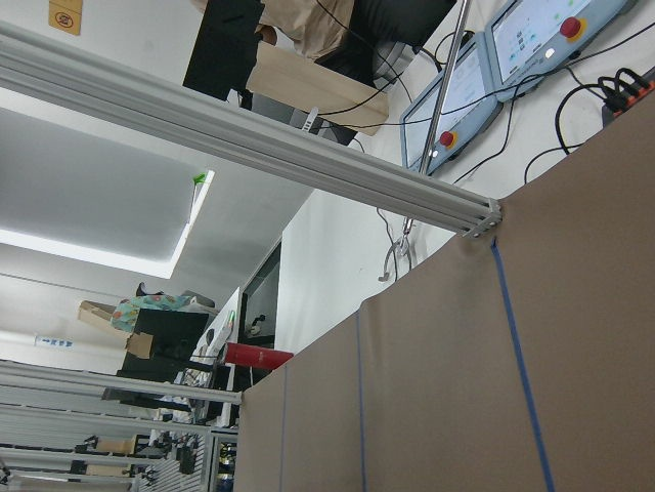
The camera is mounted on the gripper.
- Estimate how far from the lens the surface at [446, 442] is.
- 66.9cm
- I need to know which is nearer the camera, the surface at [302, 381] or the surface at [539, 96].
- The surface at [539, 96]
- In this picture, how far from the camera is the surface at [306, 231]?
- 171.4cm
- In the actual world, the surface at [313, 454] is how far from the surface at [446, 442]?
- 44.9cm
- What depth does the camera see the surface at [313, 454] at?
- 103.1cm
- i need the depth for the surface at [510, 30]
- 88.4cm
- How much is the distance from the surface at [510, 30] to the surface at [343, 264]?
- 73.1cm
